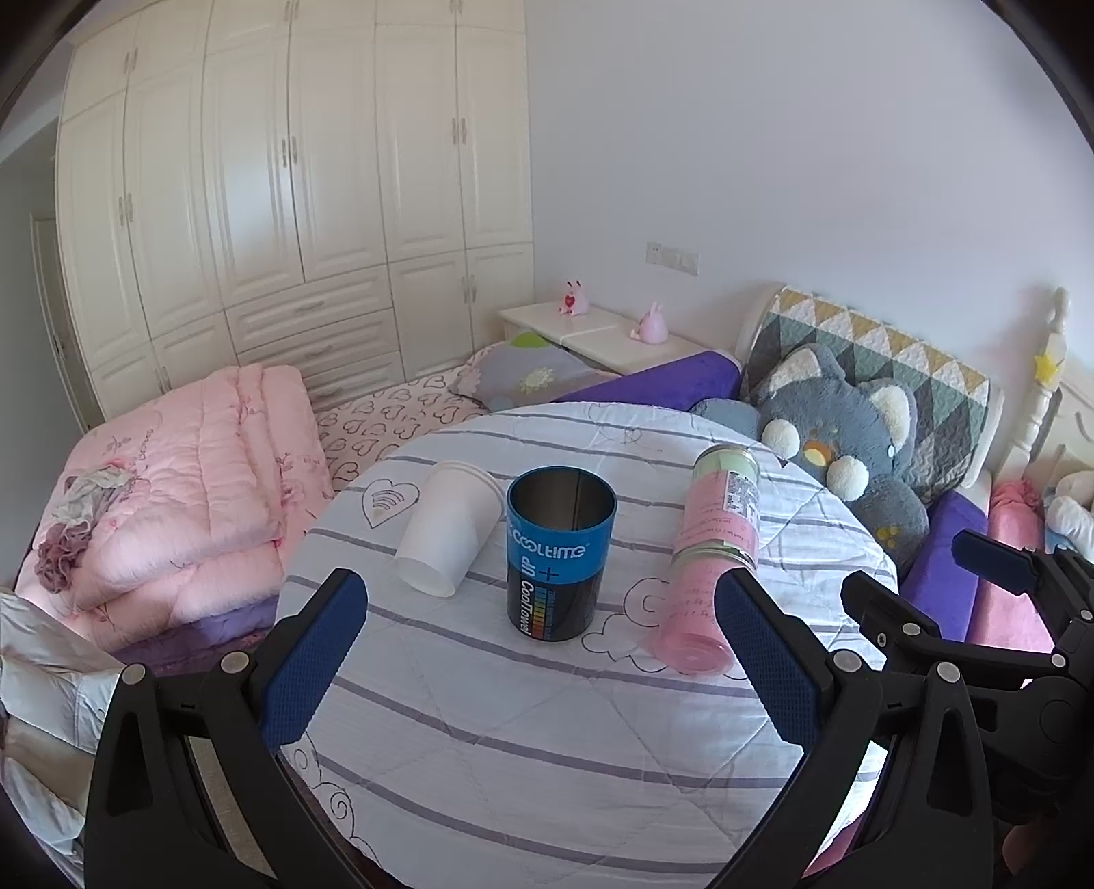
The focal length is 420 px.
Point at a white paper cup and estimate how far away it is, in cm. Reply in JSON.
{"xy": [461, 501], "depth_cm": 31.5}
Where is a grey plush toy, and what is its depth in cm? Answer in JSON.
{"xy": [848, 436], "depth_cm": 69.1}
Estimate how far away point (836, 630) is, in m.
0.248
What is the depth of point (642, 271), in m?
1.517
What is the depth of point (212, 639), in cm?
59.9
